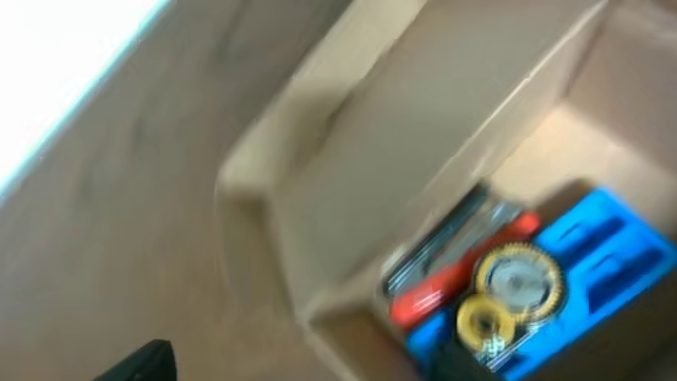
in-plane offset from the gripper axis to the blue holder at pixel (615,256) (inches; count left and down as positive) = (-6.7, 1.5)
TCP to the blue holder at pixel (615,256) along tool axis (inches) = 4.4
